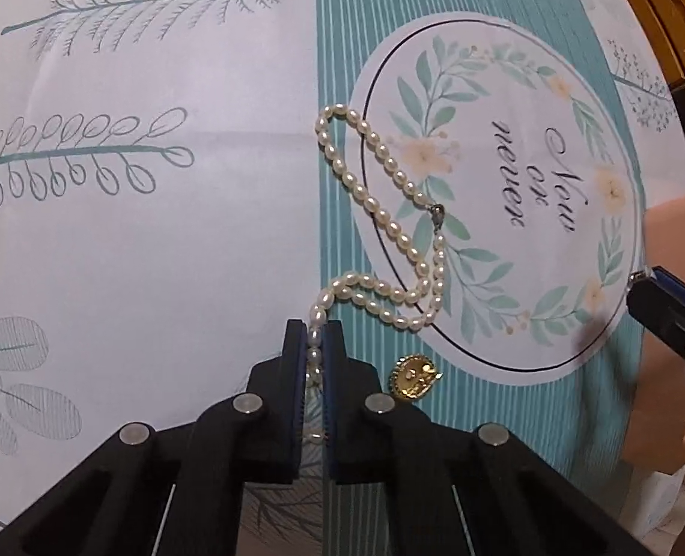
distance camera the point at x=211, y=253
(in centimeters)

12.8 centimeters.

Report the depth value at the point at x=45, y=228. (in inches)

4.4 inches.

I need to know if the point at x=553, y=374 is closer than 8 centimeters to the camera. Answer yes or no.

No.

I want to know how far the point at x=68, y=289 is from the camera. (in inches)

4.5 inches.

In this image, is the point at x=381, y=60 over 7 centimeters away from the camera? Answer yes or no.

Yes.

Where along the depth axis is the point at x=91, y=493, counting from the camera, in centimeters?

5.2 centimeters.

